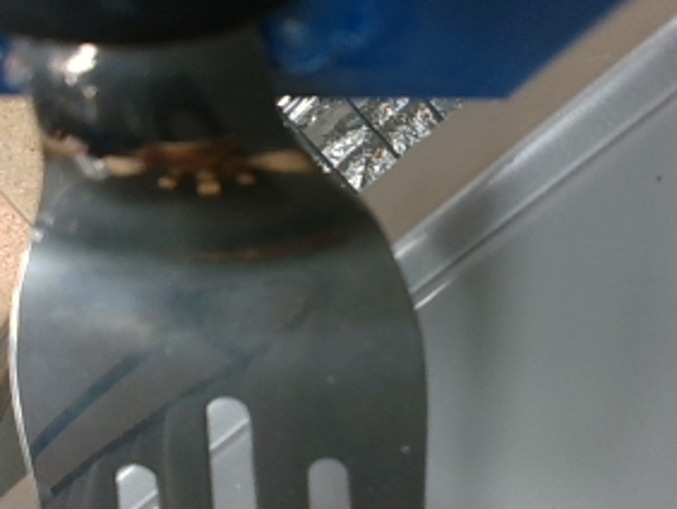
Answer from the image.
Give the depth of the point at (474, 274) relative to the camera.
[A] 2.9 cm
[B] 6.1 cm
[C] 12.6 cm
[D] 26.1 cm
[C]
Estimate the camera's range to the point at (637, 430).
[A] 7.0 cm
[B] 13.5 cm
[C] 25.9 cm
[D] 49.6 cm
[B]
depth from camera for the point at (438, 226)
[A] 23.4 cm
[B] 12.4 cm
[B]
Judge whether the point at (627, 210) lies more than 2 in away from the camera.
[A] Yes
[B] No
[A]
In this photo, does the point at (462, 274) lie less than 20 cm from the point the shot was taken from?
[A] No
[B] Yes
[B]
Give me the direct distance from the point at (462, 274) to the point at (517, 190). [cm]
1.7 cm
